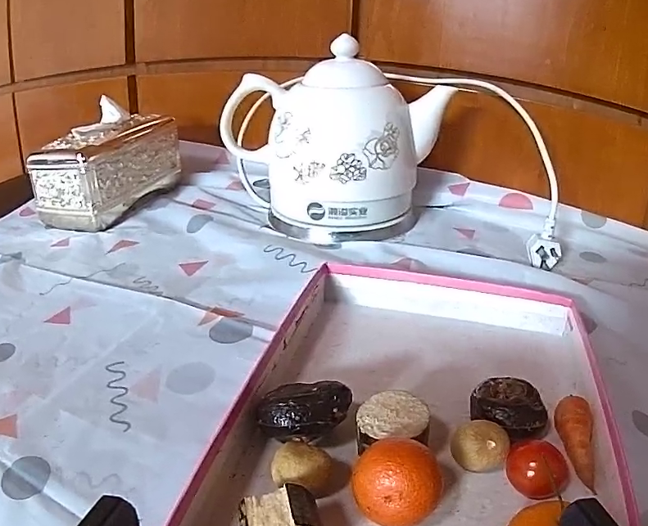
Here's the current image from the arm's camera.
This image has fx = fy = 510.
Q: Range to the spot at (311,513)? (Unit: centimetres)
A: The camera is 17.6 cm from the spot at (311,513).
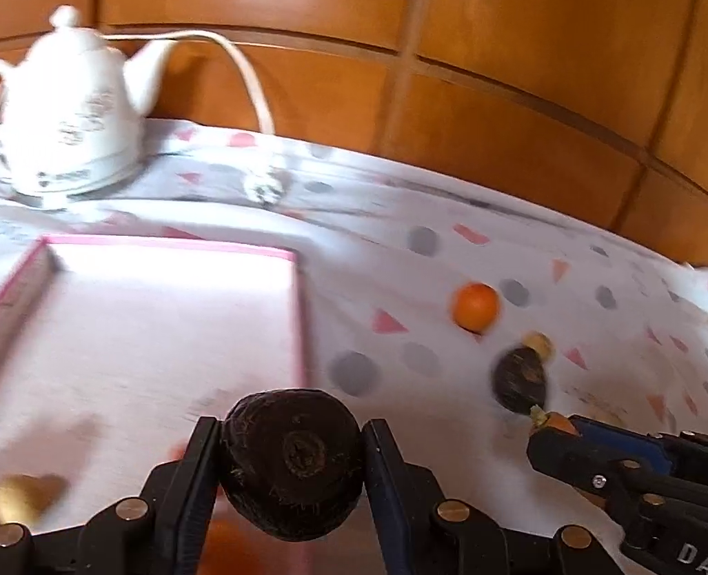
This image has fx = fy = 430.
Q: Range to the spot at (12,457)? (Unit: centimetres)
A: The camera is 14.6 cm from the spot at (12,457).
